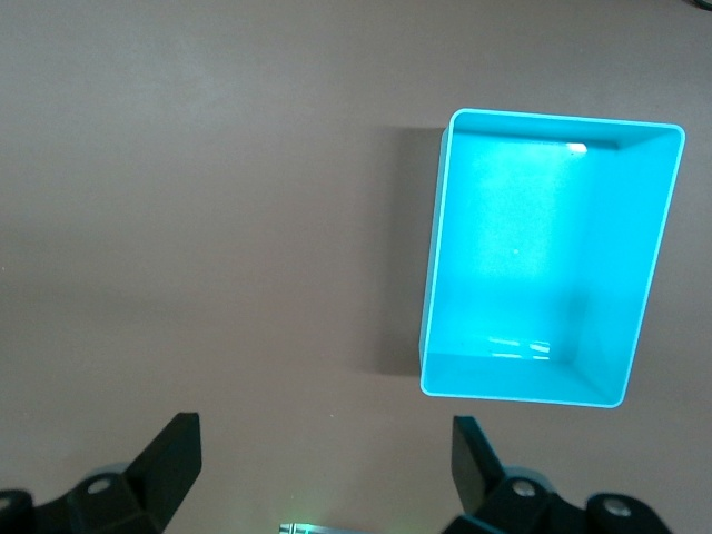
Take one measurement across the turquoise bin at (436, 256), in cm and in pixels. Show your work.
Physical size ≈ 24.2 cm
Edge pixels: (430, 247), (655, 271)
Apparent size = sqrt((655 - 430)^2 + (271 - 247)^2) = 226 px
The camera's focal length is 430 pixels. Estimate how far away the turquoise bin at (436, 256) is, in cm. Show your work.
Distance = focal length * physical size / apparent size = 430 * 24.2 / 226 = 46.0 cm
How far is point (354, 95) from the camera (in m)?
0.524
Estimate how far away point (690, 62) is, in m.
0.510
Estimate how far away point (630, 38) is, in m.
0.505
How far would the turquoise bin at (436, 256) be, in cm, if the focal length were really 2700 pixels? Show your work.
Distance = focal length * physical size / apparent size = 2700 * 24.2 / 226 = 289.1 cm
